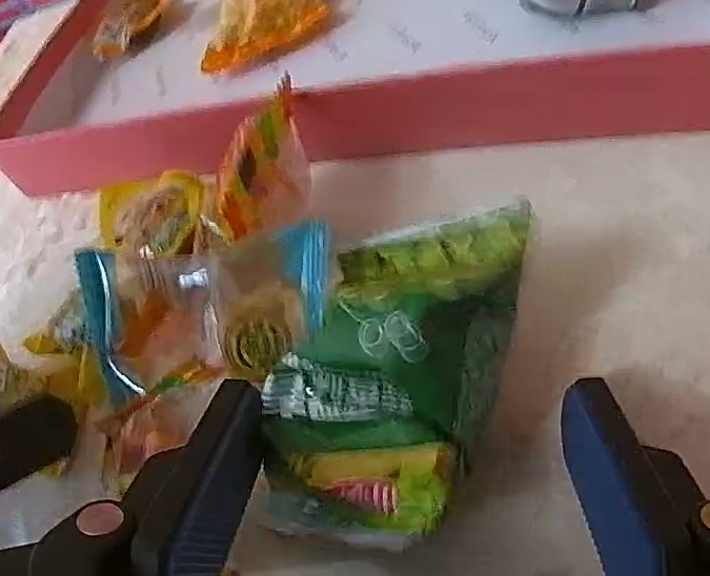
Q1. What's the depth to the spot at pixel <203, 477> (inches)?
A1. 3.5 inches.

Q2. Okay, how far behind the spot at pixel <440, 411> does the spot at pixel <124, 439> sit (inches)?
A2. 1.0 inches.

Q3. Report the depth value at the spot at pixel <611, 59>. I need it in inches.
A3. 5.3 inches.

